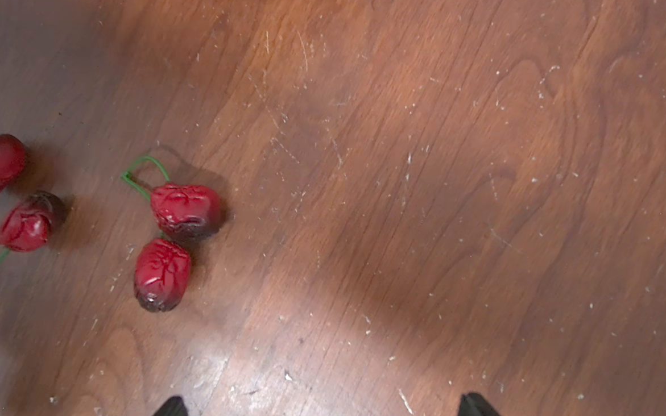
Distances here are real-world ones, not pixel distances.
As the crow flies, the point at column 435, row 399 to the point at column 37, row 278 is 21 centimeters.
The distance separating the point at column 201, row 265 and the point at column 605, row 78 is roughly 21 centimeters.
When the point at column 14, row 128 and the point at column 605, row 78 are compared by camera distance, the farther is the point at column 14, row 128.
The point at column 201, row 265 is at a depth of 19 centimeters.
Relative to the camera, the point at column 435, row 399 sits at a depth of 18 centimeters.
